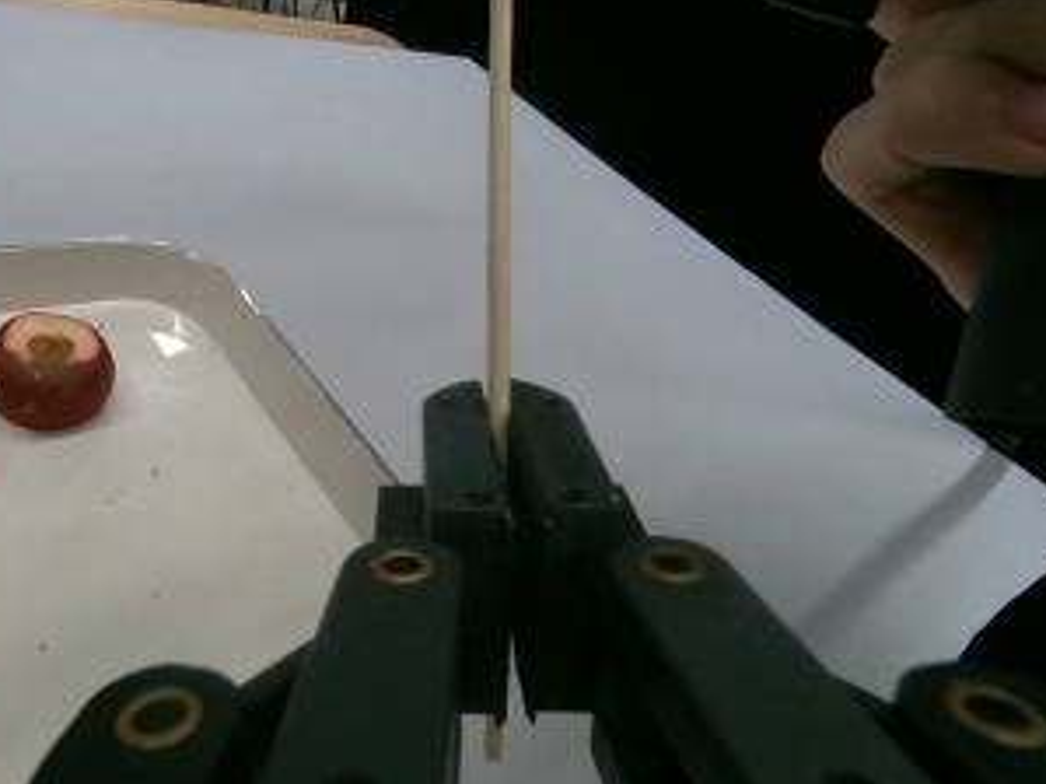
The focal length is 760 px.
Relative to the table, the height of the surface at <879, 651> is 0.0 centimetres.
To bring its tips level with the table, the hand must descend 8.0 centimetres.
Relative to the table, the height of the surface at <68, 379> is 1.8 centimetres.
